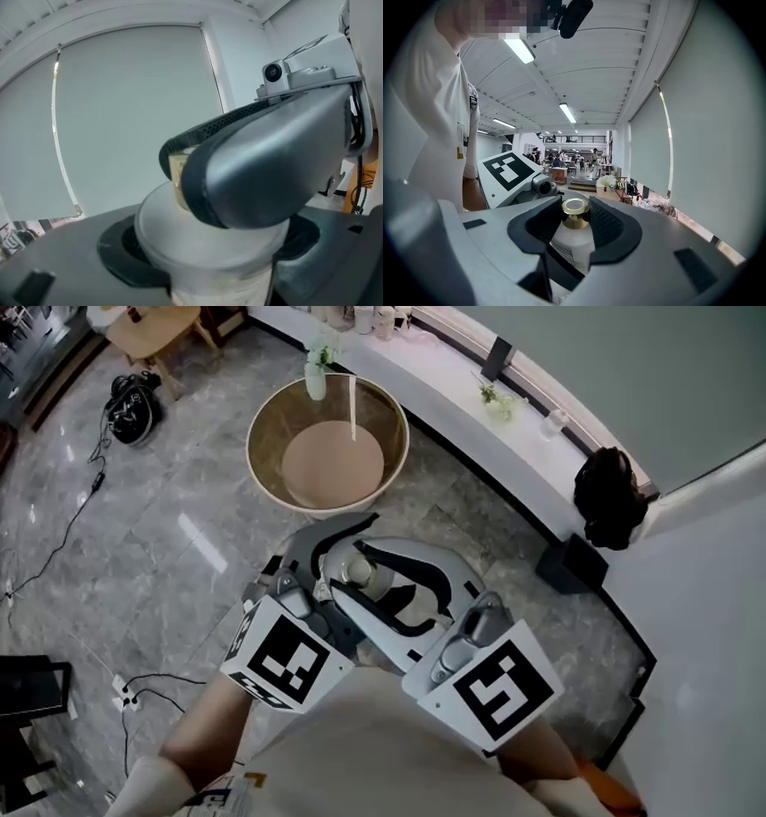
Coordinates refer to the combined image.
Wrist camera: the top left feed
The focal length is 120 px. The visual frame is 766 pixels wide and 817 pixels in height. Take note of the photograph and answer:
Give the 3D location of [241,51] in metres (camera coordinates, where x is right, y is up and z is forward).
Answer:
(0.531, 1.166, 0.983)

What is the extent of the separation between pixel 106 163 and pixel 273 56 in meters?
2.454

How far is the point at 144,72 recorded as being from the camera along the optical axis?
0.983m

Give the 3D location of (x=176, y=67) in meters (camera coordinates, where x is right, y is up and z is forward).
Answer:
(-0.184, 0.881, 1.053)

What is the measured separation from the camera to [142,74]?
0.983m

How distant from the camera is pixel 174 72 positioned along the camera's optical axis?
1056mm

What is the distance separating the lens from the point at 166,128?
3.615 ft

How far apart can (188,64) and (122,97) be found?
0.750 metres

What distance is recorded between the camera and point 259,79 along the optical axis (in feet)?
3.530

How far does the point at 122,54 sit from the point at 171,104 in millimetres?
756

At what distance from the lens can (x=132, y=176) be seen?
1069mm

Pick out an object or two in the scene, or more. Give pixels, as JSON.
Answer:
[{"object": "frosted container", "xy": [194, 229]}]

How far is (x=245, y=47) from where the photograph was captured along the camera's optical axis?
39.11 inches

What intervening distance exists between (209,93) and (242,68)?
18.37 inches

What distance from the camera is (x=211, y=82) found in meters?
1.170
